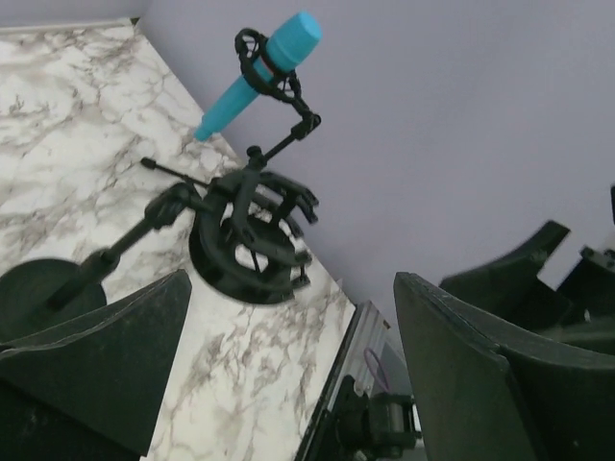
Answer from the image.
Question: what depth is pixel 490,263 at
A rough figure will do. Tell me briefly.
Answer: 0.32 meters from the camera.

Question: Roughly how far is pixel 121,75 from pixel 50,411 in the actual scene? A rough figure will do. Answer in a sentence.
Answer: I'd say 0.67 meters.

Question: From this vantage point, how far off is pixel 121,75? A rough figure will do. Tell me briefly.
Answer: 0.61 meters, roughly.

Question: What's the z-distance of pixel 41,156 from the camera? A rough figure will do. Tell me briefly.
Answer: 0.46 meters or so.

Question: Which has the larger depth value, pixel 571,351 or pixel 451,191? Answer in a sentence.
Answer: I'd go with pixel 451,191.

